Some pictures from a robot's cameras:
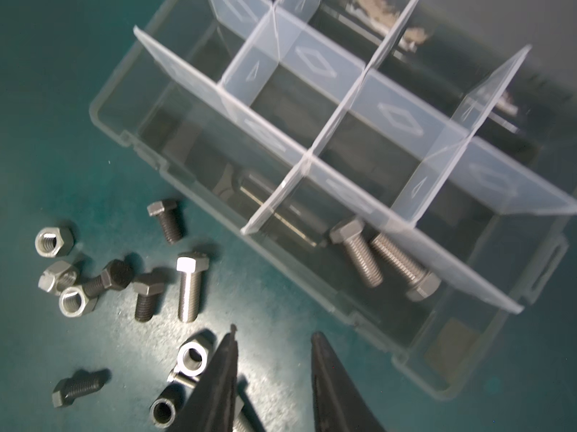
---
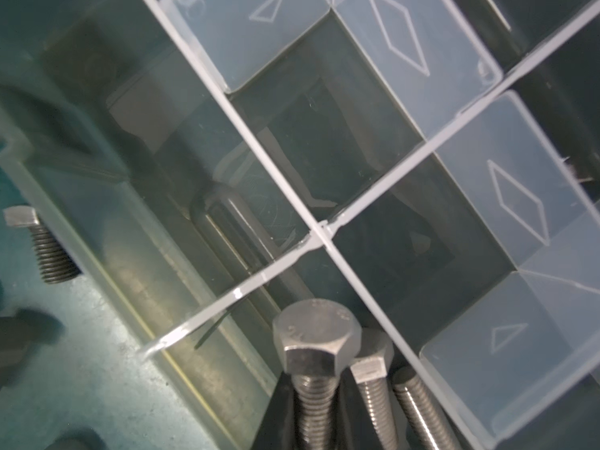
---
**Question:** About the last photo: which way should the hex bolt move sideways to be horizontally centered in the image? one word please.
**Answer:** right

